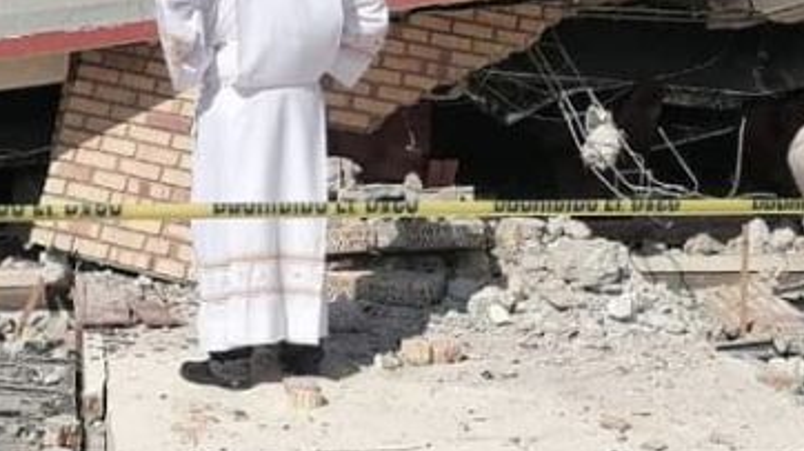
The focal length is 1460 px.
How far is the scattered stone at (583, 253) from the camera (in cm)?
610.9
